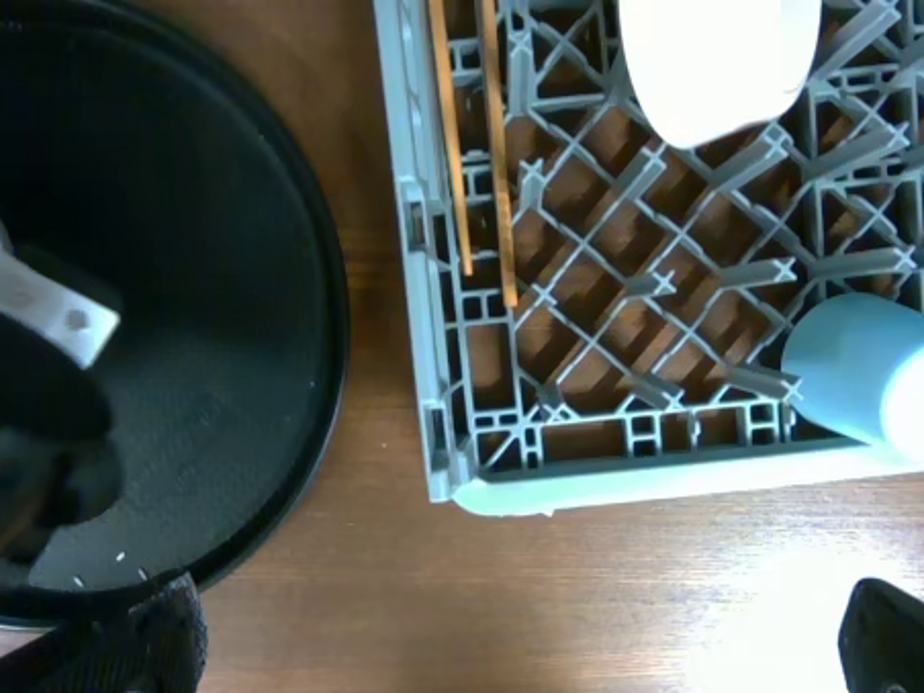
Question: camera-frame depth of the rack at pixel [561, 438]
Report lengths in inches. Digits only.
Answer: 15.1

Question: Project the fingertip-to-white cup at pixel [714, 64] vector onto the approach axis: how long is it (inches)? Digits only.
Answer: 9.5

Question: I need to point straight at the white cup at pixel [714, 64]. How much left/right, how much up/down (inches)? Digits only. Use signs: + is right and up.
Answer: (3.3, 2.8)

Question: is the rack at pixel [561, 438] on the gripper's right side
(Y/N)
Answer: Y

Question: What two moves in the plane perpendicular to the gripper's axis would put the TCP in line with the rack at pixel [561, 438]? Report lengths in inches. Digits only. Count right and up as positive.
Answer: (1.0, -4.9)

